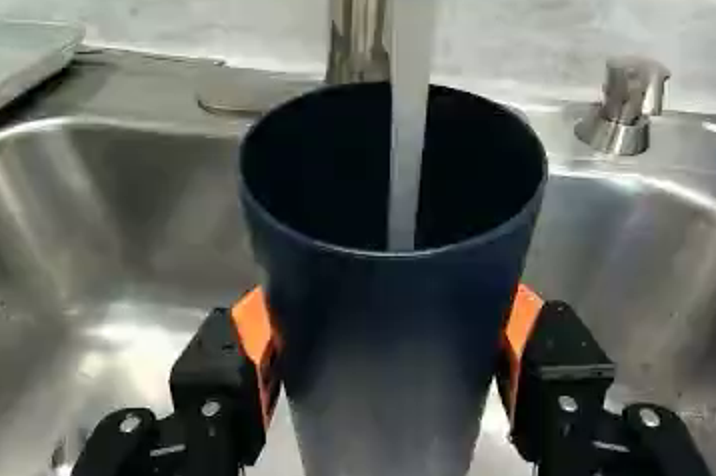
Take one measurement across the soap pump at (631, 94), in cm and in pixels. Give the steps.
Actual span ≈ 6.9 cm
Opposite edges: (604, 152), (649, 58)
Span in the image = √((649 − 604)² + (152 − 58)²) = 104 px
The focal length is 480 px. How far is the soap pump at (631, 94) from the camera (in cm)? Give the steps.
Depth = focal length × actual span / span in the image = 480 × 6.9 / 104 = 31.8 cm
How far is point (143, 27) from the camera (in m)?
0.440
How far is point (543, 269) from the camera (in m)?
0.372
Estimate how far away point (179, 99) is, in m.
0.387
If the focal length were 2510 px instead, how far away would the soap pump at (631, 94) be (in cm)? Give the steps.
Depth = focal length × actual span / span in the image = 2510 × 6.9 / 104 = 166.5 cm
